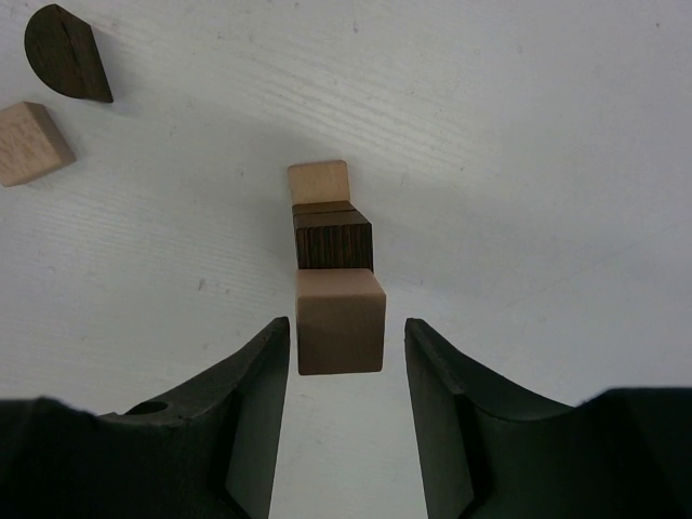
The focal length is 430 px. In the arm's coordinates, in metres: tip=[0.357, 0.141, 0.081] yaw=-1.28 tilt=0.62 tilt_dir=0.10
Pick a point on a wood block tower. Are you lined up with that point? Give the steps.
Wood block tower: pixel (333, 241)
Where the gripper would land, going straight down: (350, 317)
Error right in the picture ≈ -0.004 m
Error up in the picture ≈ 0.023 m
Picture right, in the arm's axes = (cos(yaw), sin(yaw)) = (cos(-1.28), sin(-1.28)) = (0.287, -0.958)
Picture up, in the arm's axes = (-sin(yaw), cos(yaw)) = (0.958, 0.287)
Move = error right × picture right + error up × picture up = -0.004 × (0.287, -0.958) + 0.023 × (0.958, 0.287) = (0.021, 0.010) m
Goal = tip + move = (0.357, 0.141) + (0.021, 0.010) = (0.378, 0.151) m
Distance to move = √(0.021² + 0.010²) = 0.023 m
Lined up (within 0.02 m)? 0.023 ≥ 0.02, so no
